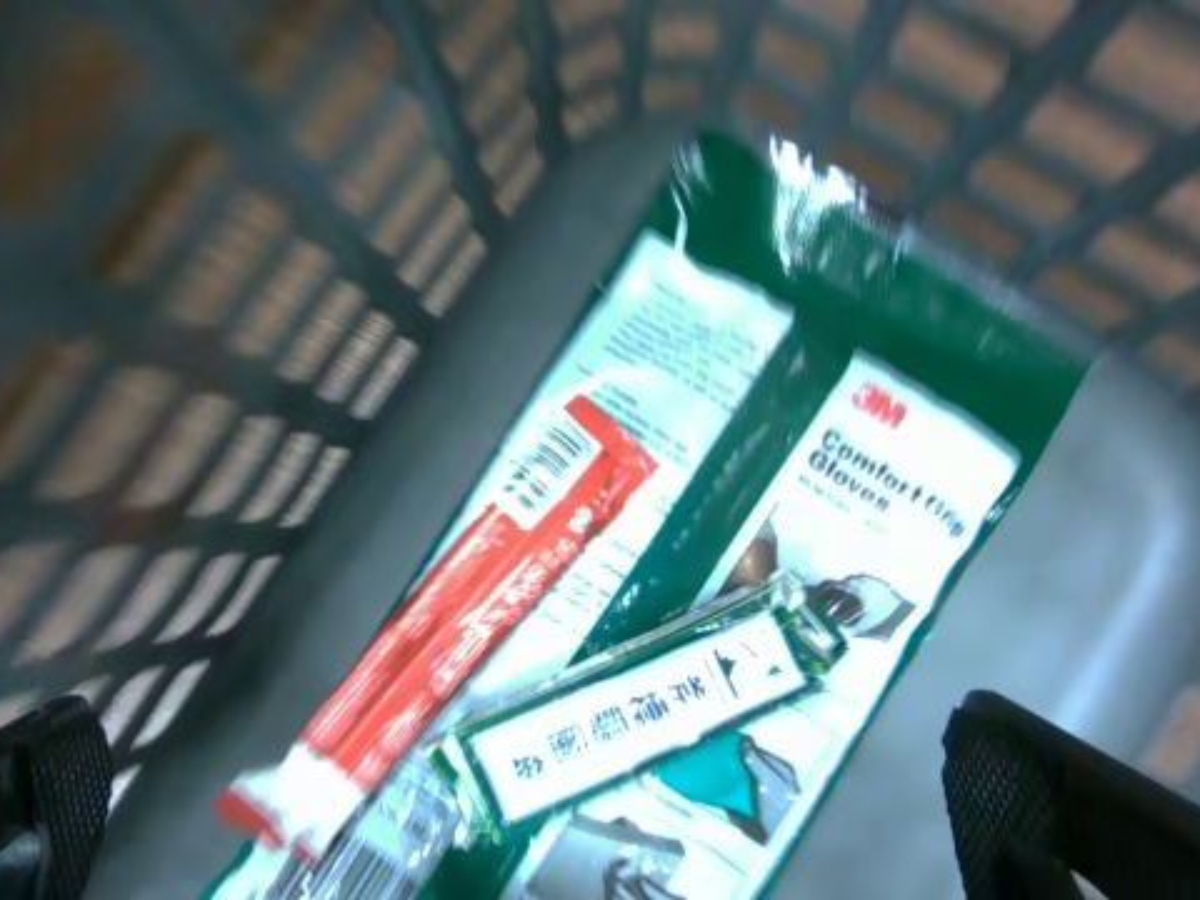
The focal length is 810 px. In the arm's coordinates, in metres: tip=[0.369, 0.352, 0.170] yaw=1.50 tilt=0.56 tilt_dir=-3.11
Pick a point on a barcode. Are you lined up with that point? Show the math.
Barcode: at (548, 466)
Going straight down, the gripper lands at: (559, 619)
Gap right in the image ≈ -0.003 m
Gap up in the image ≈ 0.045 m
Image right, in the arm's axes = (cos(yaw), sin(yaw)) = (cos(1.50), sin(1.50)) = (0.071, 0.997)
Image up, in the arm's axes = (-sin(yaw), cos(yaw)) = (-0.997, 0.071)
Move = gap right · image right + gap up · image up = -0.003 · (0.071, 0.997) + 0.045 · (-0.997, 0.071) = (-0.045, 0.000) m
Target = tip + move = (0.369, 0.352) + (-0.045, 0.000) = (0.324, 0.352) m
Length of the move = √((-0.045)² + 0.000²) = 0.045 m
Lined up (within 0.02 m)? 0.045 ≥ 0.02, so no
